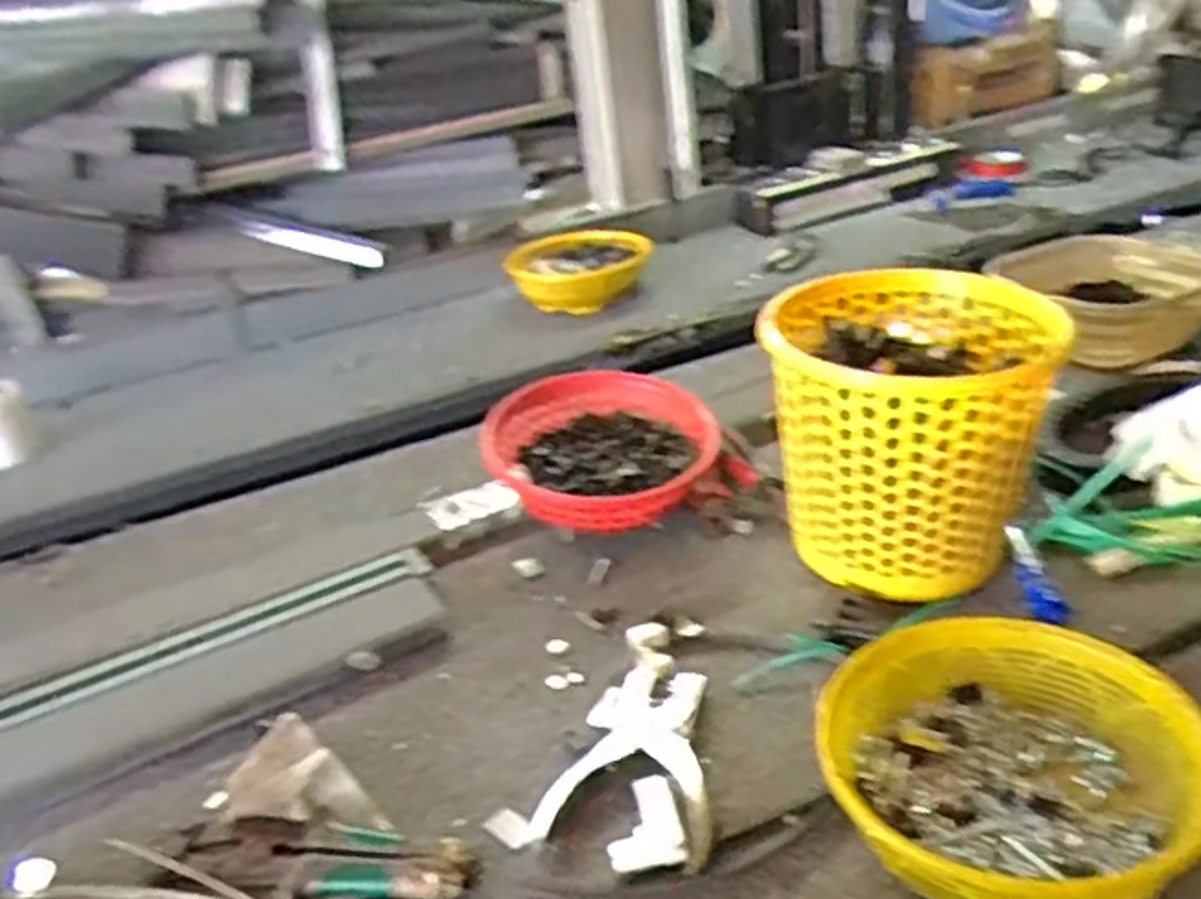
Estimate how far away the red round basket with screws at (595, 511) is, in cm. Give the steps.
Edges: (478, 448), (721, 448)
Real size ≈ 21.1 cm
Apparent size = 721 − 478 = 243 px
Focal length ≈ 1060 px
Distance = focal length × real size / apparent size = 1060 × 21.1 / 243 = 92.0 cm
